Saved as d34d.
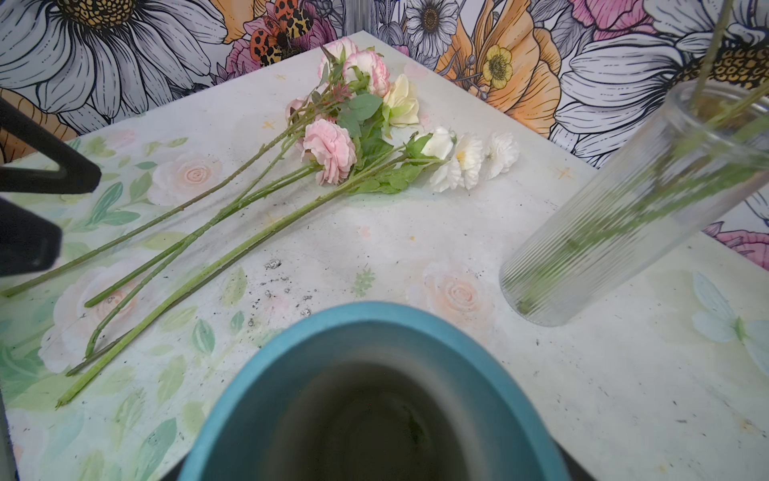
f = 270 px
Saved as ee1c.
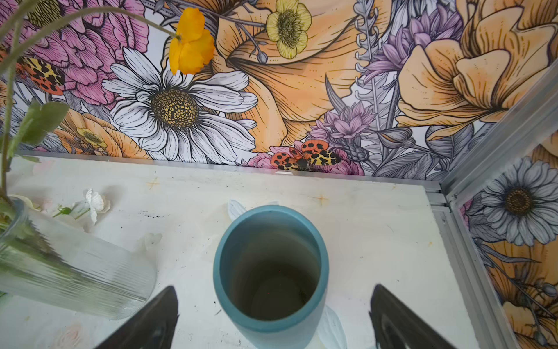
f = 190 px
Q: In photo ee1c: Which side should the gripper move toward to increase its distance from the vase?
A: right
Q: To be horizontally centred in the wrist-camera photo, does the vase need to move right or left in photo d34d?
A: left
